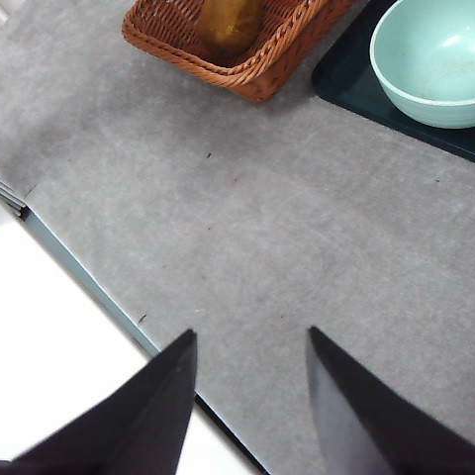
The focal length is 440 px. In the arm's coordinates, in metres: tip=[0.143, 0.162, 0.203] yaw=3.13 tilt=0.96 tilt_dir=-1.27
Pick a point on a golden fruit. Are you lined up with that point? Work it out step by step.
Golden fruit: pixel (230, 24)
Where the gripper would land if lowered vertically: (368, 427)
Offset right in the image ≈ -0.072 m
Offset up in the image ≈ 0.332 m
Image right, in the arm's axes = (cos(yaw), sin(yaw)) = (cos(3.13), sin(3.13)) = (-1.000, 0.012)
Image up, in the arm's axes = (-sin(yaw), cos(yaw)) = (-0.012, -1.000)
Move = offset right * image right + offset up * image up = -0.072 * (-1.000, 0.012) + 0.332 * (-0.012, -1.000) = (0.068, -0.333) m
New position = tip + move = (0.143, 0.162) + (0.068, -0.333) = (0.211, -0.171) m
Distance to move = sqrt(0.068^2 + (-0.333)^2) = 0.340 m
Lined up (within 0.02 m)? 0.340 >= 0.02, so no
